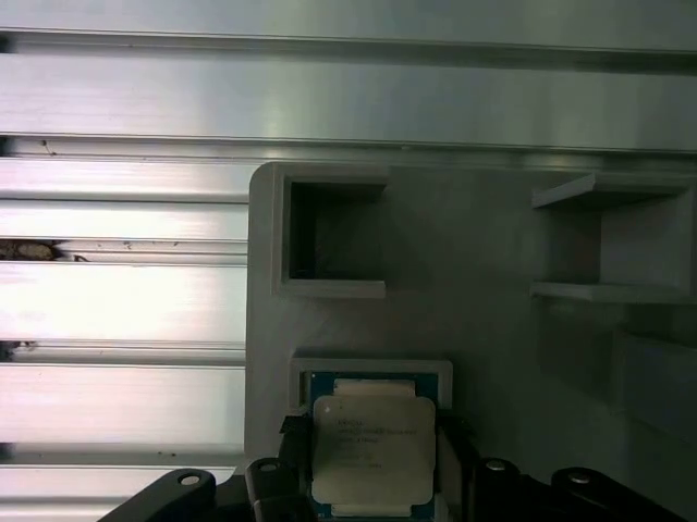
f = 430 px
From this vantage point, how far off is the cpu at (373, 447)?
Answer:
14.4 centimetres
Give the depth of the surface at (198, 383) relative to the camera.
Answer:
16.7 centimetres
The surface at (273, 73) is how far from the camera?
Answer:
16.6 centimetres
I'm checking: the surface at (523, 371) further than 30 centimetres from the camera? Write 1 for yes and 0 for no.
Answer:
0
